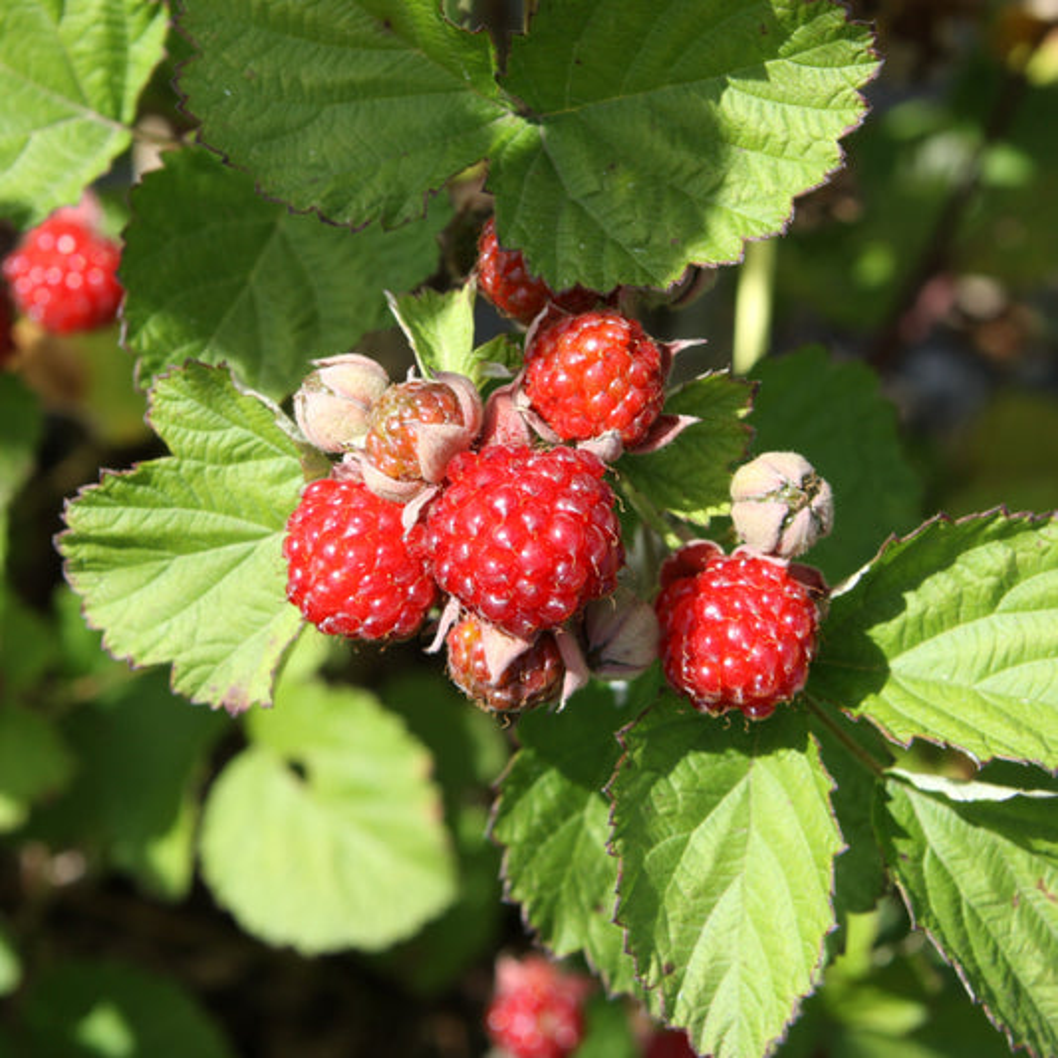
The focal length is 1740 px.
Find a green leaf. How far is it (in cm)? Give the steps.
Position in the image: (195, 542)
Endpoints: (191, 697), (199, 364)
Span in the image = √((199 − 191)² + (697 − 364)²) = 333 px
True span ≈ 2.9 cm
Depth = focal length × true span / span in the image = 1740 × 2.9 / 333 = 15.2 cm
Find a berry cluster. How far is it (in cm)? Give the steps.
Position in the image: (542, 521)
Endpoints: (296, 417), (816, 620)
Span in the image = √((816 − 296)² + (620 − 417)²) = 558 px
True span ≈ 4.3 cm
Depth = focal length × true span / span in the image = 1740 × 4.3 / 558 = 13.4 cm
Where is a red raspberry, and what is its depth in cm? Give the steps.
Position in the image: (525, 534)
Endpoints: (427, 525), (622, 548)
Span in the image = √((622 − 427)² + (548 − 525)²) = 196 px
True span ≈ 1.4 cm
Depth = focal length × true span / span in the image = 1740 × 1.4 / 196 = 12.4 cm
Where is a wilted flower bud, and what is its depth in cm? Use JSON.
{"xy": [781, 505], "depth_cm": 13.6}
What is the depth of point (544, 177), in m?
0.15
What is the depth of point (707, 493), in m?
0.14
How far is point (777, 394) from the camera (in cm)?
19.4
